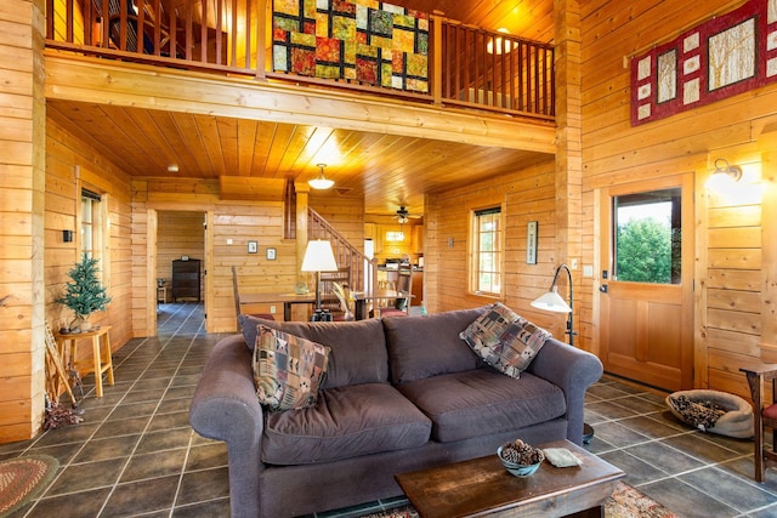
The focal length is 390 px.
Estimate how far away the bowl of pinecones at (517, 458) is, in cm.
148.8
